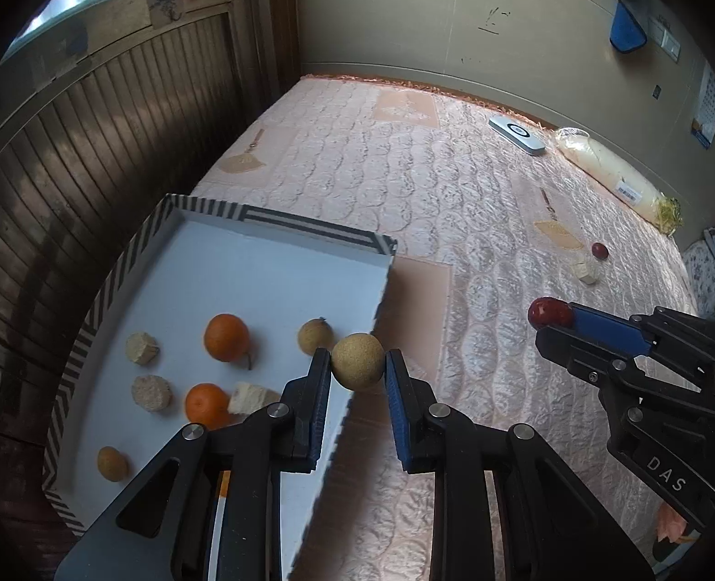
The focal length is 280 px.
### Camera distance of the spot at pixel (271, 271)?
22 cm.

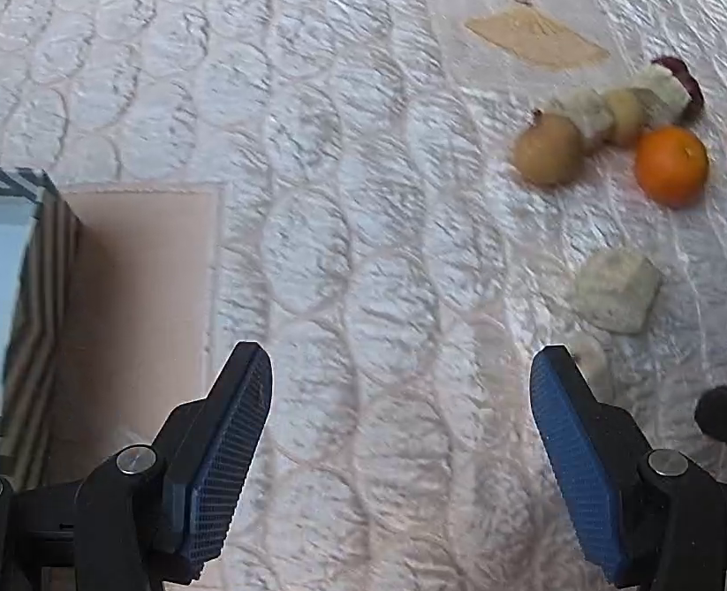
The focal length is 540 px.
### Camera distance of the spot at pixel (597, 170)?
21 cm.

